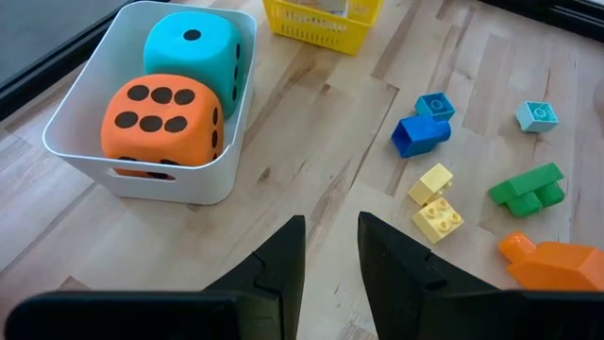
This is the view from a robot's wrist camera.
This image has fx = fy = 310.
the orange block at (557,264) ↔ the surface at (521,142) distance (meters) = 0.179
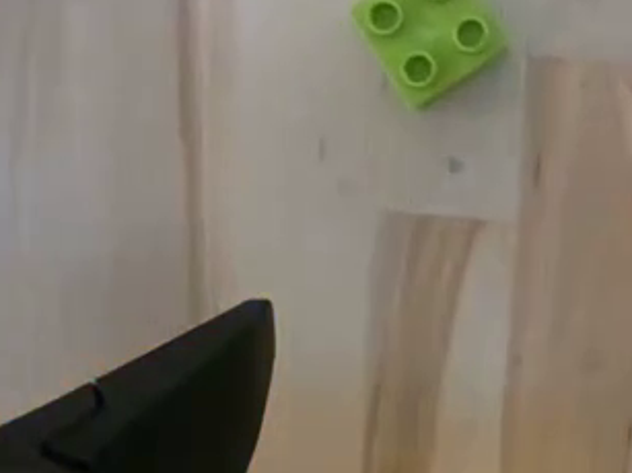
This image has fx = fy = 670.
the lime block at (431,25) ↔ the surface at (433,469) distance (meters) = 0.138
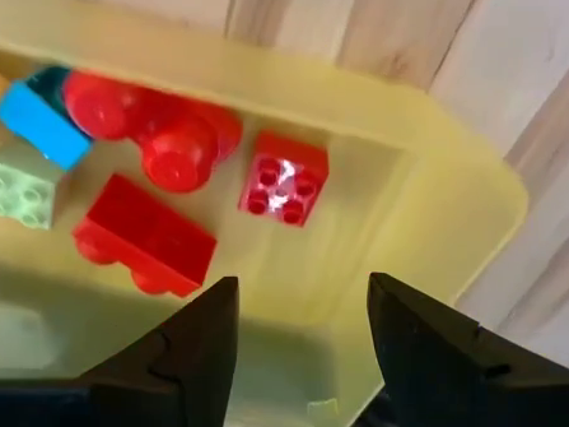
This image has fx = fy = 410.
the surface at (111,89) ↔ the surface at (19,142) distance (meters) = 0.087
